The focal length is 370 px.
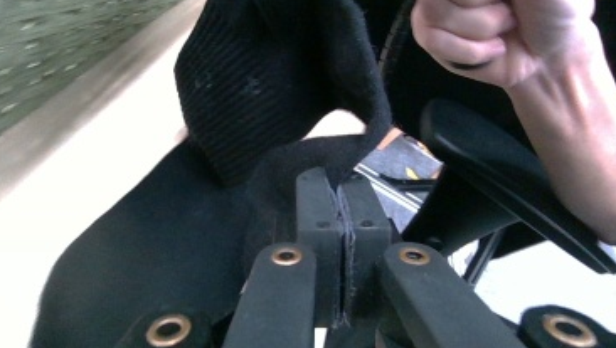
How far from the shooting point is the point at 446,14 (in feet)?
0.59

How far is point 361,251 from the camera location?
0.265 feet

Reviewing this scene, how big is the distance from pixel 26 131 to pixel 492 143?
1.172 ft

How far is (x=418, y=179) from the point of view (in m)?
1.55

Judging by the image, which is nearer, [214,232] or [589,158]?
[214,232]

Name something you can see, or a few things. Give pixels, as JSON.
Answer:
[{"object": "black sock", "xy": [275, 66]}]

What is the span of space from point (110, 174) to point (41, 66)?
0.06 m

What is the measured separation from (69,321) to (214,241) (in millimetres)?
74

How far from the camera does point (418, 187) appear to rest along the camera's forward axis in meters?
1.38

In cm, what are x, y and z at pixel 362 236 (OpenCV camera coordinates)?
(1.2, 1.4, 8.0)

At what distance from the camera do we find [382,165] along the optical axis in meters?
1.47

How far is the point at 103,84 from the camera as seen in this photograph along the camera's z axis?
220mm

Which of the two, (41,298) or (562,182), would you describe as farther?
(562,182)

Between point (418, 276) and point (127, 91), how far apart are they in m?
0.22

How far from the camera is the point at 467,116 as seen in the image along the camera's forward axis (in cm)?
36.3

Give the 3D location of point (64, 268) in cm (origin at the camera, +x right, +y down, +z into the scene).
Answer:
(-10.6, 4.1, 15.4)

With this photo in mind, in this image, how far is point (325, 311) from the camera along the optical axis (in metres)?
0.09

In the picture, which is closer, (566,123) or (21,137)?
(21,137)
